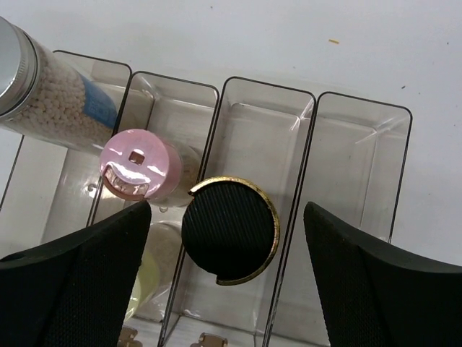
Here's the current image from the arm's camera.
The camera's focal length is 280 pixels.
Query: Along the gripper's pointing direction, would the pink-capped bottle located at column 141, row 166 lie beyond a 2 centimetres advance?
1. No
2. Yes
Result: 2
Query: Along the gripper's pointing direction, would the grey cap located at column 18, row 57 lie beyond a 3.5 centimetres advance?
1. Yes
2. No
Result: 1
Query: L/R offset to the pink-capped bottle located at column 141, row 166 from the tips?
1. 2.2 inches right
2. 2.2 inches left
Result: 2
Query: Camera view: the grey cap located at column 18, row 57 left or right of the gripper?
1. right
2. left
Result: 2
